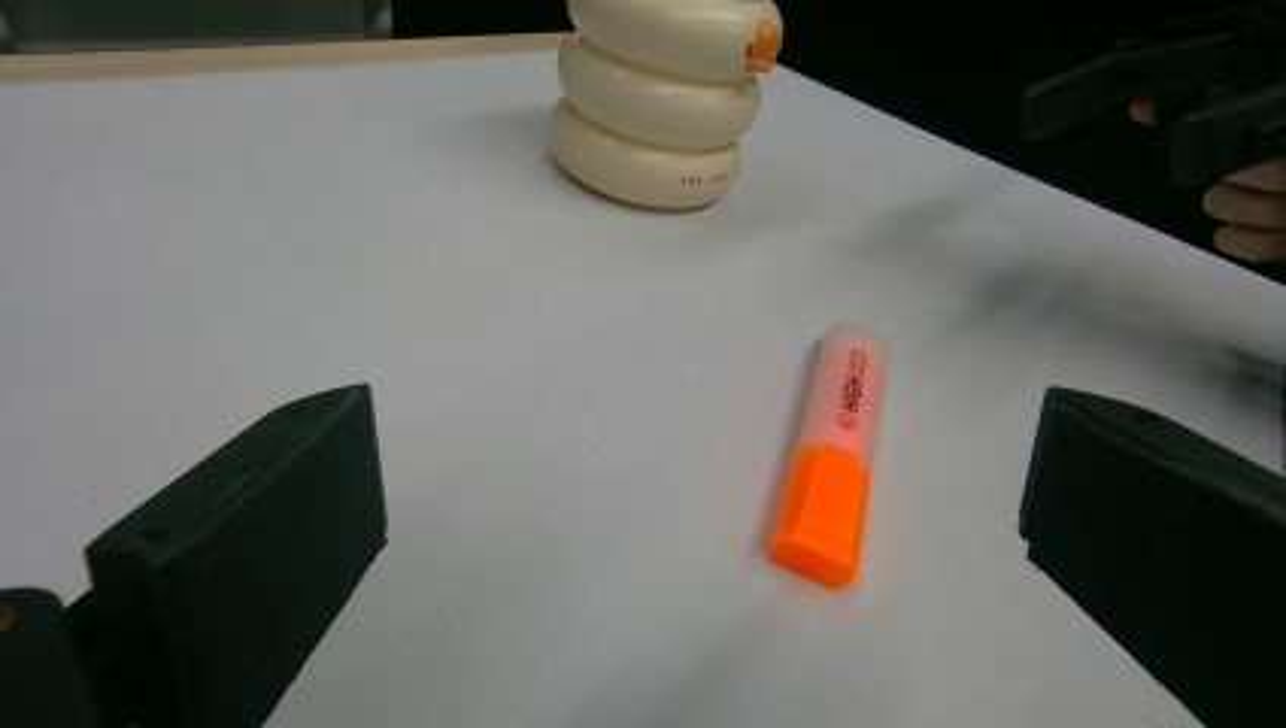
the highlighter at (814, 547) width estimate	0.024 m
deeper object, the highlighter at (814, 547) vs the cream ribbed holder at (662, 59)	the cream ribbed holder
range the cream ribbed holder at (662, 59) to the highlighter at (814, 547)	0.215 m
